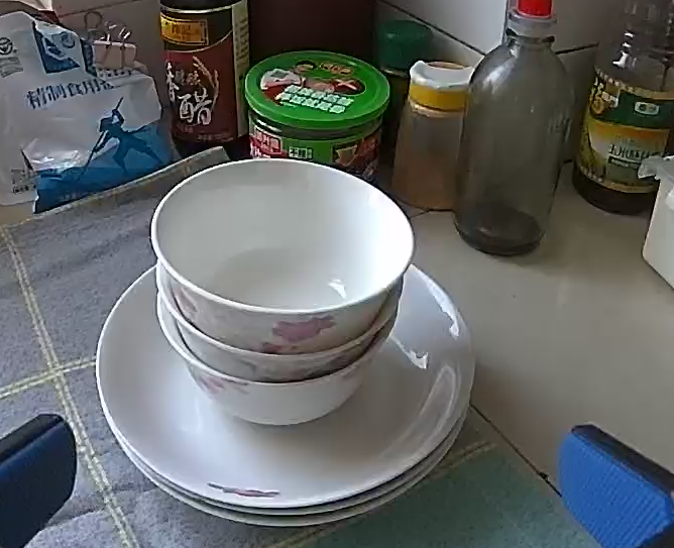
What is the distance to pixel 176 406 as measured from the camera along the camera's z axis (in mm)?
380

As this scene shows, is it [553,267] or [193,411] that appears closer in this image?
[193,411]

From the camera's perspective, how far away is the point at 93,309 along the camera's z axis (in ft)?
1.496

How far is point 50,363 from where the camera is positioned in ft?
1.368

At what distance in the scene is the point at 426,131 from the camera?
52.5cm

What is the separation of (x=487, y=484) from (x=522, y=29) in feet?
0.876

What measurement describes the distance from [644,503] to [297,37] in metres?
0.540

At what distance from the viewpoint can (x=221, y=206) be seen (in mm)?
355

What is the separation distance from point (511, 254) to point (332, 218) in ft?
0.624

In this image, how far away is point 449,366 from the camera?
1.223 ft

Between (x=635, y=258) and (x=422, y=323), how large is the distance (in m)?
0.206

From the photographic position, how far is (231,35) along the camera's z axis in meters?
0.544

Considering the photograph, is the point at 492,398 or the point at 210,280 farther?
the point at 492,398

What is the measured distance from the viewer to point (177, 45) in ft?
1.781

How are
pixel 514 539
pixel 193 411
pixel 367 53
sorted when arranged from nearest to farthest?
pixel 514 539, pixel 193 411, pixel 367 53

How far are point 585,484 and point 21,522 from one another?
9.3cm

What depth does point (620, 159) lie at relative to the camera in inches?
20.99

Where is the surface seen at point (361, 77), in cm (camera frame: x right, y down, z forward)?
(1.9, -14.7, 54.9)

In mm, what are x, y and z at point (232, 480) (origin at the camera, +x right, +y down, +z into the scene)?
(-49, 98, 344)

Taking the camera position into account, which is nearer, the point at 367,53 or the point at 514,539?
the point at 514,539

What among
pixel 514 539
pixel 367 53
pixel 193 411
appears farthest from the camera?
pixel 367 53

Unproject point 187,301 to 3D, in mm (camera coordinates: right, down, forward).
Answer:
(-61, 11, 302)

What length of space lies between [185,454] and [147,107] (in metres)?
0.308
